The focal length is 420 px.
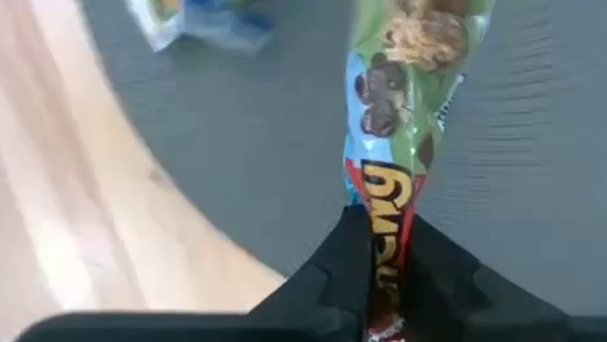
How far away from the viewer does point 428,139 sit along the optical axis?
0.277 feet

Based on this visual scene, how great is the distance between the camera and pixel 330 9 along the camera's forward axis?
0.17 metres

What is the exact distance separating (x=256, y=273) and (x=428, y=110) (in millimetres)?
136

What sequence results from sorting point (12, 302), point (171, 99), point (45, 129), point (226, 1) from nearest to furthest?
point (226, 1) → point (171, 99) → point (45, 129) → point (12, 302)

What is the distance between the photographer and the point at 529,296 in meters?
0.06

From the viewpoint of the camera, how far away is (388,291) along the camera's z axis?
8.7cm

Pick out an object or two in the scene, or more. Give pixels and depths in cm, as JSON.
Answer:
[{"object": "green-and-red multicoloured granola bar", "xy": [422, 46], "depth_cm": 8.2}]

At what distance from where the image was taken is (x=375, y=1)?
88 millimetres

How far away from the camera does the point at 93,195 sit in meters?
0.21

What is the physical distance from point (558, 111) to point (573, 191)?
0.105ft

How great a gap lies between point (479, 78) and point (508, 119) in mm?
19

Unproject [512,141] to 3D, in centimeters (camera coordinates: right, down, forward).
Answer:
(8.2, -1.2, 15.6)

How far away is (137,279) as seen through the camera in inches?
8.43

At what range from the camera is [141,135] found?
20.0cm

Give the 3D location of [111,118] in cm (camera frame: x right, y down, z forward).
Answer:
(-8.9, -2.5, 20.3)

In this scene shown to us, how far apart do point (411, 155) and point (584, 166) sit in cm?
10.9

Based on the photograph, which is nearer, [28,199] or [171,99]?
[171,99]

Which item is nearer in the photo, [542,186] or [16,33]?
[542,186]
